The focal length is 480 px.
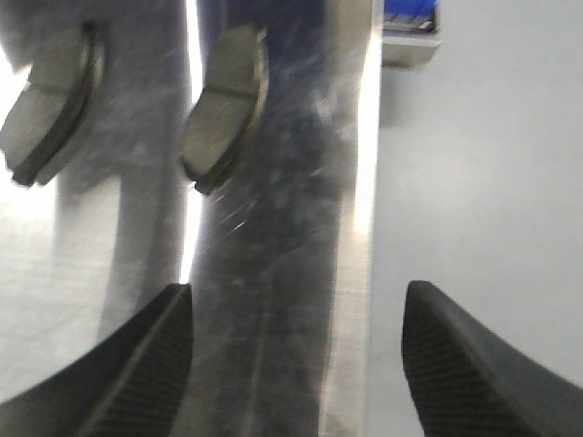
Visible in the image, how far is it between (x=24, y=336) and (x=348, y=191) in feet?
0.633

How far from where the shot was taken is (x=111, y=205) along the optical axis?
0.278m

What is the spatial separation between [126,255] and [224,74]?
11.7 centimetres

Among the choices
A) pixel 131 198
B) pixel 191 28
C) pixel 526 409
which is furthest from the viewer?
pixel 191 28

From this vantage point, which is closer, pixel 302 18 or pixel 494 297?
pixel 302 18

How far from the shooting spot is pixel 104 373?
7.7cm

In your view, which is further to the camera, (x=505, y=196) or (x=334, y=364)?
(x=505, y=196)

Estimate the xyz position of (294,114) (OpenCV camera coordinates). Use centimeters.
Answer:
(0.2, -6.1, 28.0)

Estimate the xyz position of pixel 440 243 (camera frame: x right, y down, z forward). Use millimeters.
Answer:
(308, 52, 996)

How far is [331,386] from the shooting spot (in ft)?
0.803

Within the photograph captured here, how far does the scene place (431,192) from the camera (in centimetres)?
102.9

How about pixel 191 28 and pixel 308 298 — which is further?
pixel 191 28

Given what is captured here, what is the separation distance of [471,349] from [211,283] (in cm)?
19.3

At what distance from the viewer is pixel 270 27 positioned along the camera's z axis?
11.60 inches

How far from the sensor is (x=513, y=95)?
1079mm

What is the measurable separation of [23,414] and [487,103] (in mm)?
1152

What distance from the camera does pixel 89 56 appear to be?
29.5 cm

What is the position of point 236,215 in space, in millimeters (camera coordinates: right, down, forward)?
(-31, -2, 269)

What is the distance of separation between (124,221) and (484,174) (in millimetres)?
923

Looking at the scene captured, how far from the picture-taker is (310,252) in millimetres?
260

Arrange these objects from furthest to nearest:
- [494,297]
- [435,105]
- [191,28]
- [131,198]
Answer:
1. [435,105]
2. [494,297]
3. [191,28]
4. [131,198]

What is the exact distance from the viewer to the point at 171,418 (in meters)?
0.106

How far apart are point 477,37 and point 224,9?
3.288 feet
